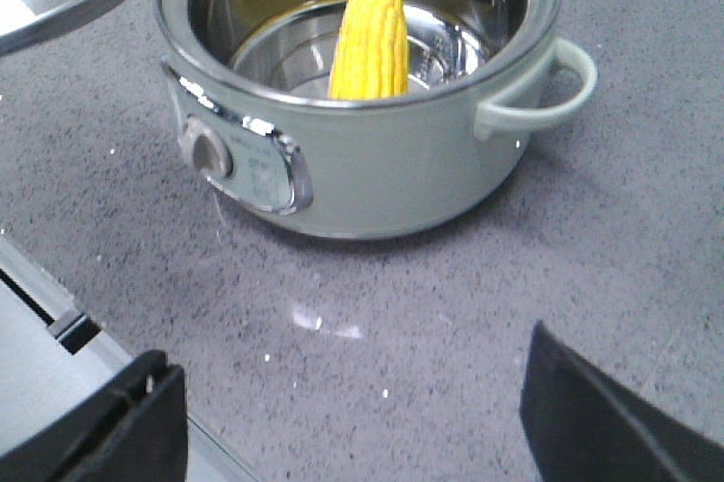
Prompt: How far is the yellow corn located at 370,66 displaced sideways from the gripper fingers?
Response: 1.4 cm to the right

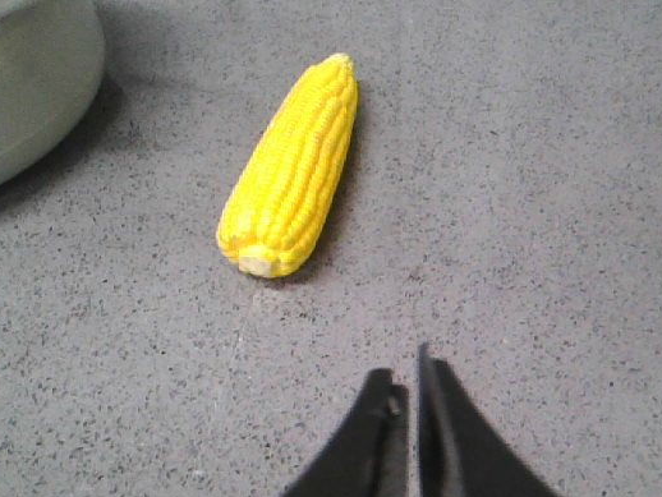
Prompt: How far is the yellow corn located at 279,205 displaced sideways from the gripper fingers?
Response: 6.5 cm to the left

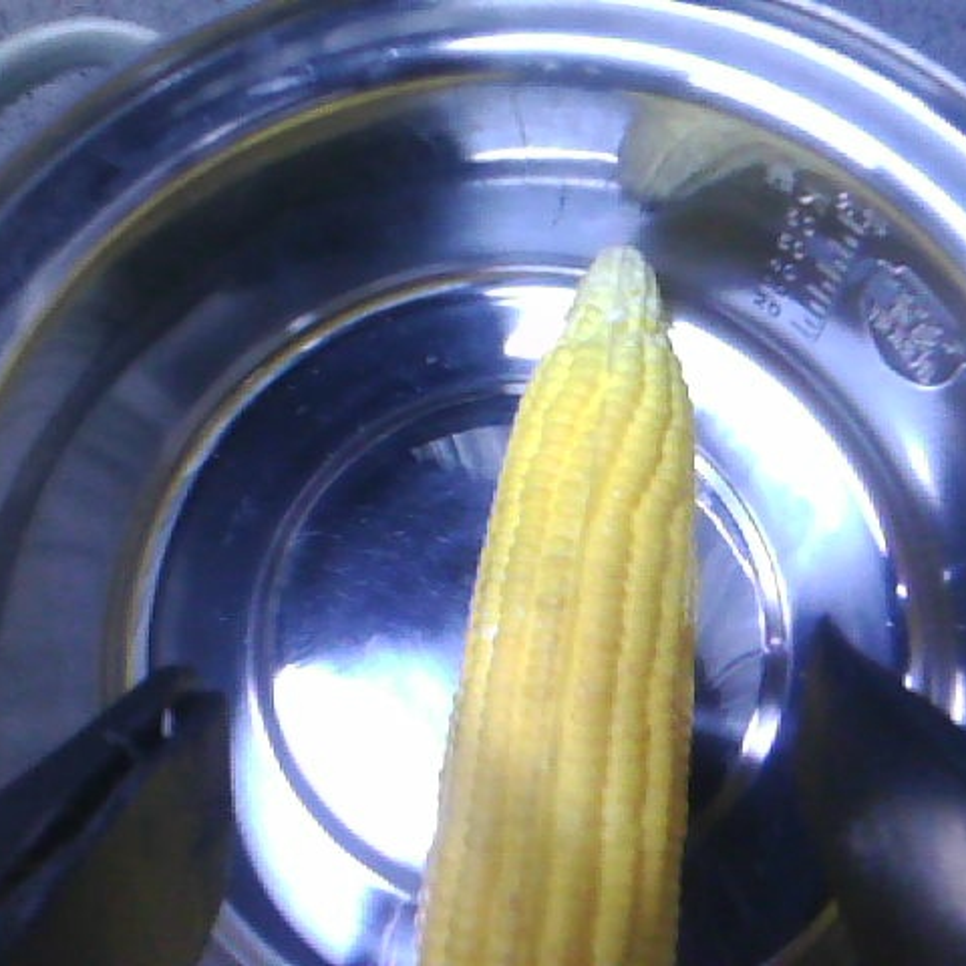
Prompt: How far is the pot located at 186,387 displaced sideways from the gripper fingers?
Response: 7.3 cm to the left

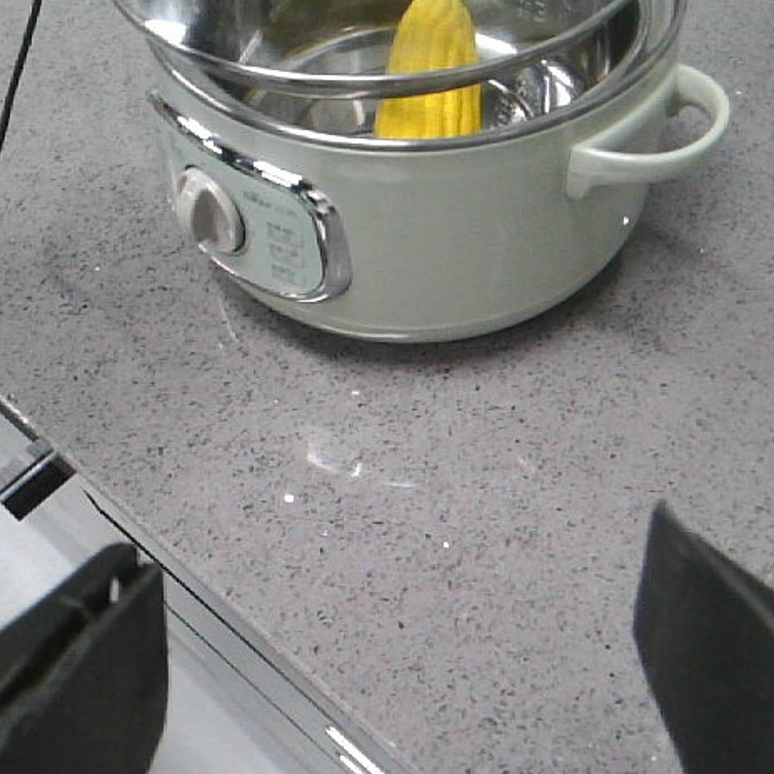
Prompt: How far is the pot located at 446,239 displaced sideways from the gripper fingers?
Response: 2.2 cm to the right

